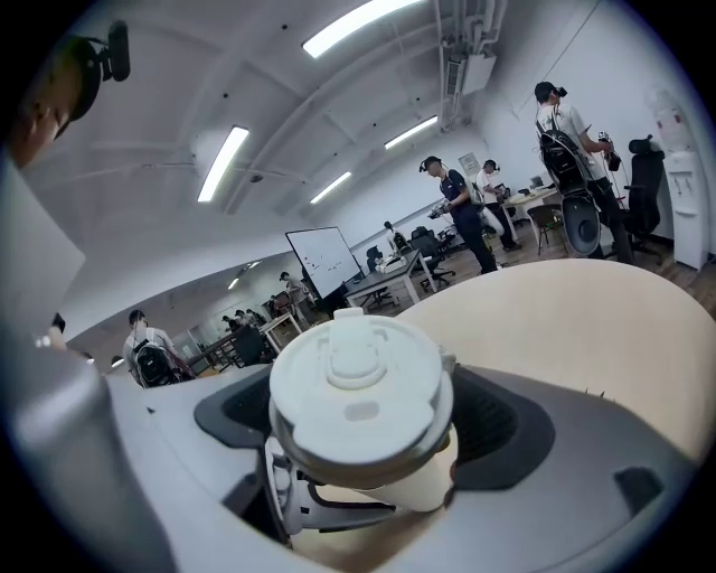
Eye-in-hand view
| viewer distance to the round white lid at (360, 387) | 0.06 meters. |
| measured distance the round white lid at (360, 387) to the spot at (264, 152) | 3.50 meters. |
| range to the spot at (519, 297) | 0.40 meters. |
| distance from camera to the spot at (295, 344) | 0.08 meters. |
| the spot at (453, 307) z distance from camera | 0.58 meters. |
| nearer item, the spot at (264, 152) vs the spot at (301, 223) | The spot at (264, 152). |
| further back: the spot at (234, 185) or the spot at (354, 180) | The spot at (354, 180). |
